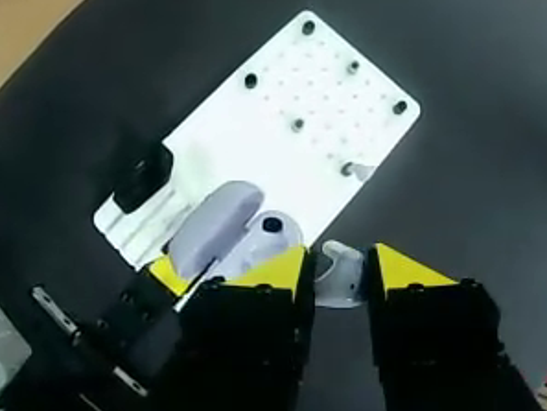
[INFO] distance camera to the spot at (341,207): 34.7 centimeters
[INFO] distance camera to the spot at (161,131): 35.5 centimeters
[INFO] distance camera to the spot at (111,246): 34.8 centimeters
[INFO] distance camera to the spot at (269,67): 35.3 centimeters
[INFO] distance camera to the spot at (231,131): 34.8 centimeters
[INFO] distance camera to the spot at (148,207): 34.3 centimeters
